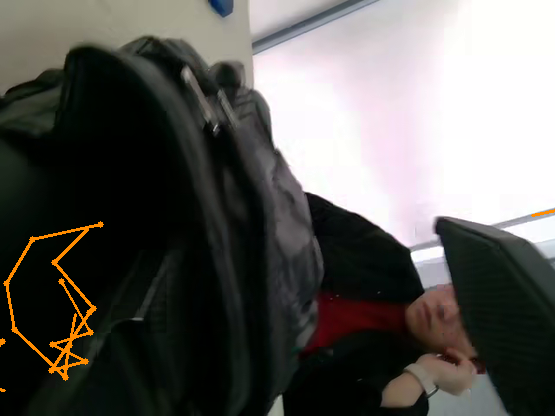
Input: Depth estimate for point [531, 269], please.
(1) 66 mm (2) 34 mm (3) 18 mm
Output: 1
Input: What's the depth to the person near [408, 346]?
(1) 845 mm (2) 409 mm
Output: 1
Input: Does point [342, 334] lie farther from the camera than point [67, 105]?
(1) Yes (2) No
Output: 1
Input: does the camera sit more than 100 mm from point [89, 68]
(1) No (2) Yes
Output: 1
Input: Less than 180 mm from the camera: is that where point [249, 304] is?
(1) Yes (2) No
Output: 1
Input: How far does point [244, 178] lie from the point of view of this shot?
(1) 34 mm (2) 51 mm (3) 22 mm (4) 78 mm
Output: 4
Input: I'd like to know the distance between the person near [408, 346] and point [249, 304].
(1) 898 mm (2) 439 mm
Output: 1
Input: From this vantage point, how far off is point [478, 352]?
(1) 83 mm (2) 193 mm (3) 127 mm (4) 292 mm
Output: 1
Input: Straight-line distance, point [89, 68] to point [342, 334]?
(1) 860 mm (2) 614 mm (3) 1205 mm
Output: 1
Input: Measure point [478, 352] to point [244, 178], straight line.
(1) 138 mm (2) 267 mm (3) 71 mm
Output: 3
